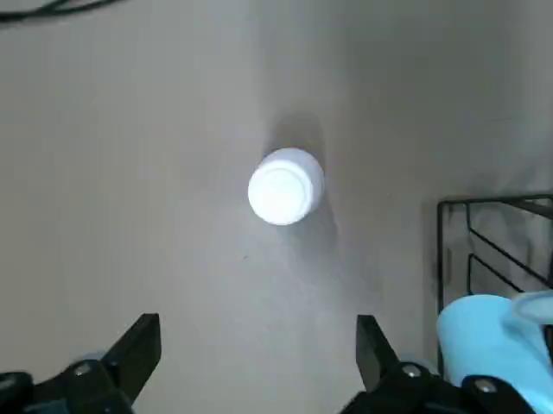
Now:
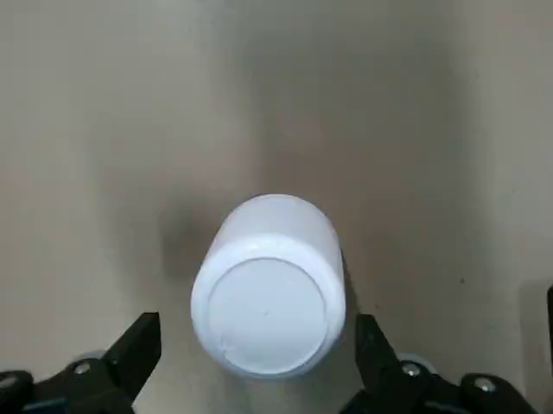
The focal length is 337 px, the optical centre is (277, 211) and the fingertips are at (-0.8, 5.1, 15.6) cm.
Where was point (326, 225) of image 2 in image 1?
[313, 159]
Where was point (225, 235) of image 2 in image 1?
[266, 160]
